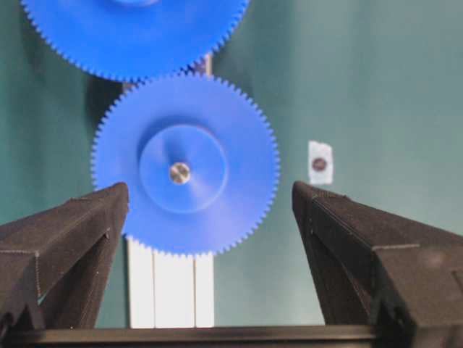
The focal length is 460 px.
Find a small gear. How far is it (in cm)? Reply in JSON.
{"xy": [185, 166], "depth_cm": 25.7}
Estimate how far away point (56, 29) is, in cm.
30.0
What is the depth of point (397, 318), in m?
0.087
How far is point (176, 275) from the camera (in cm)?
32.8
